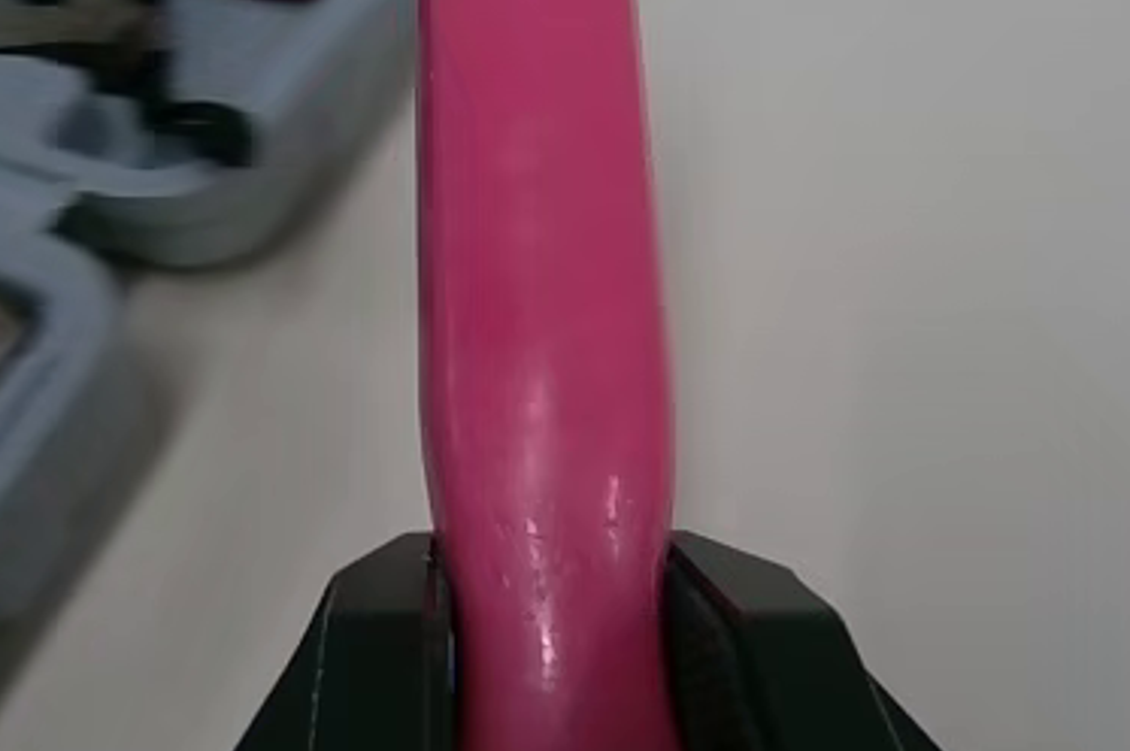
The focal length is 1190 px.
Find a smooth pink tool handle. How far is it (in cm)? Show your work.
Pixel: (543, 337)
Edge pixels: (422, 357), (664, 344)
Size in the image = √((664 - 422)² + (357 - 344)²) = 242 px
True size ≈ 2.0 cm
Depth = focal length · true size / size in the image = 1190 · 2.0 / 242 = 9.8 cm
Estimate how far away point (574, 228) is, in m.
0.10
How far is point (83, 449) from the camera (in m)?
0.14
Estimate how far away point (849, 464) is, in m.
0.14
